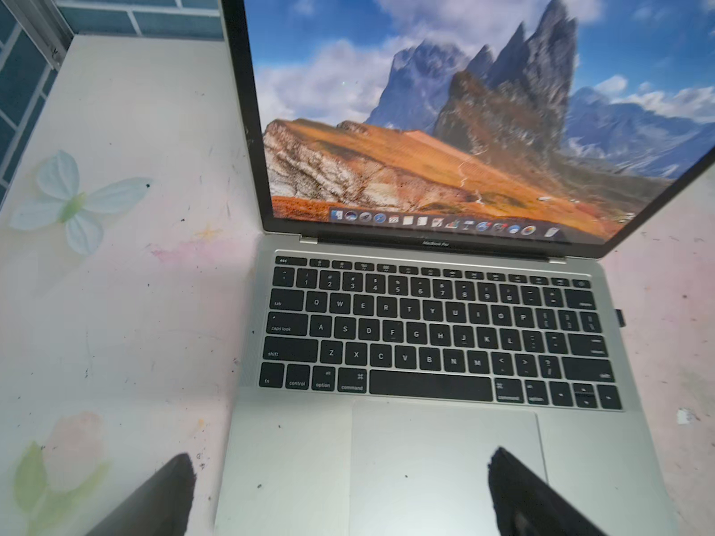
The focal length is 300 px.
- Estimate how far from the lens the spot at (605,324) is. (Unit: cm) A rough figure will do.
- 27 cm.
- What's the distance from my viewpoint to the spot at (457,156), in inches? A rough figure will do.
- 8 in.
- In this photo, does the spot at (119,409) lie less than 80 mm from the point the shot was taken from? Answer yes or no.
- No.
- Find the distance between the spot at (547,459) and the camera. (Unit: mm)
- 221 mm.
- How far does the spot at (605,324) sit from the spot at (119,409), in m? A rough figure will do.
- 0.39 m.
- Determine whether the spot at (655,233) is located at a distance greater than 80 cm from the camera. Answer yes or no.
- No.
